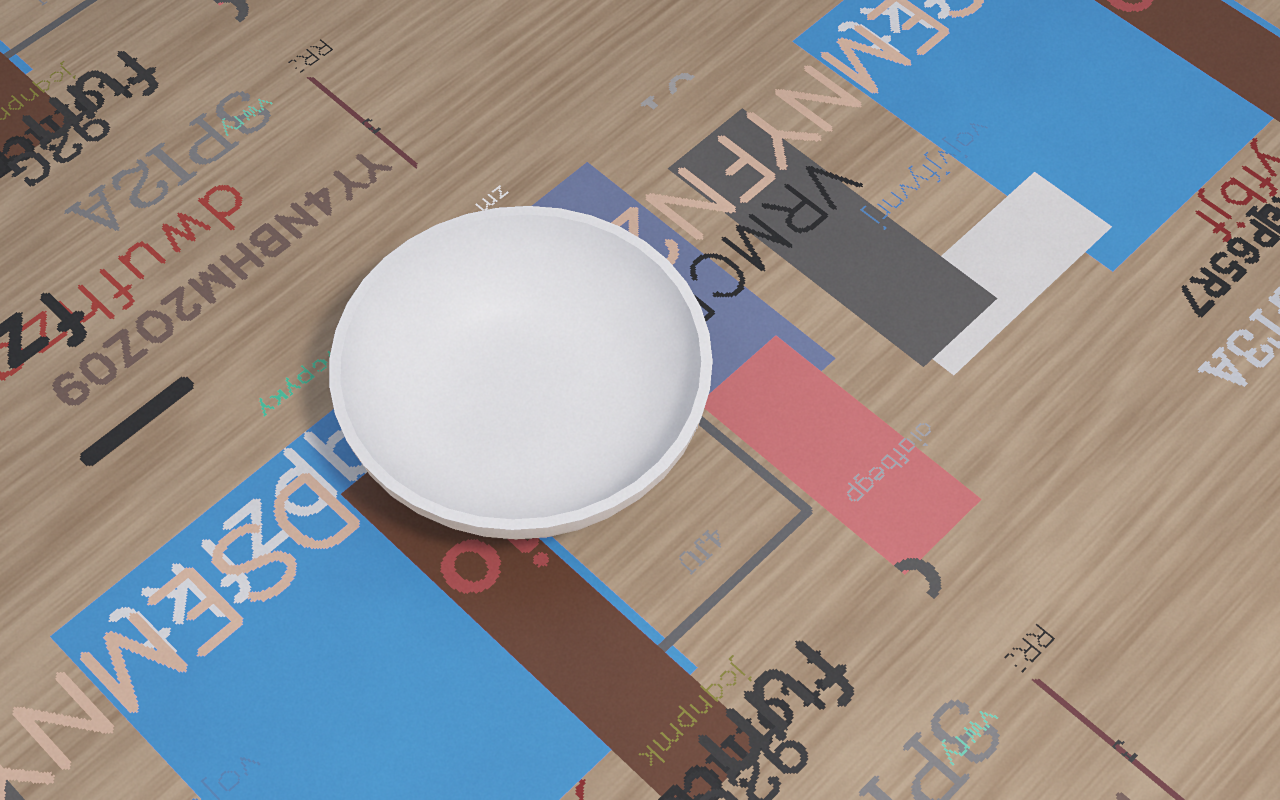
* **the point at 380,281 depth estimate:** 0.533 m
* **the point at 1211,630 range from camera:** 0.510 m
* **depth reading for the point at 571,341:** 0.553 m
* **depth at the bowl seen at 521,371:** 0.548 m
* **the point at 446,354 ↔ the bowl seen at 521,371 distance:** 0.022 m
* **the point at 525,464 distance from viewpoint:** 0.532 m
